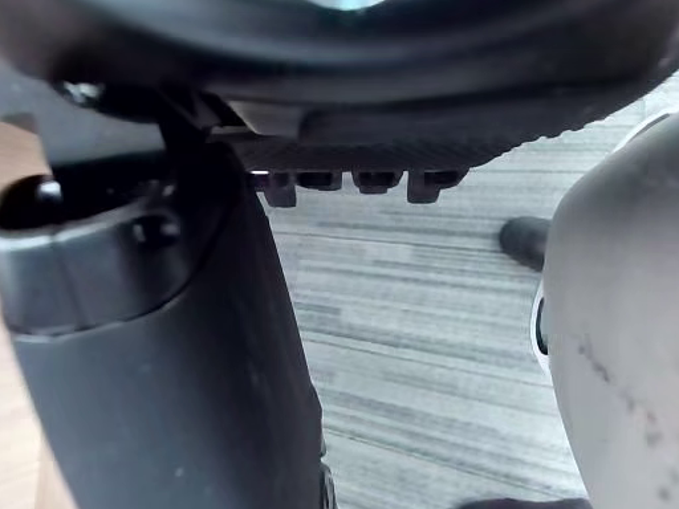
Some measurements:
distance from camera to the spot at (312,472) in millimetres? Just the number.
82
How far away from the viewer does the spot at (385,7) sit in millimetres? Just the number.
45
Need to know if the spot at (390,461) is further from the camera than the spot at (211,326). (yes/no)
Yes
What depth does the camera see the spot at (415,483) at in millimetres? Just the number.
576
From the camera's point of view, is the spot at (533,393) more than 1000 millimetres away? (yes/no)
No
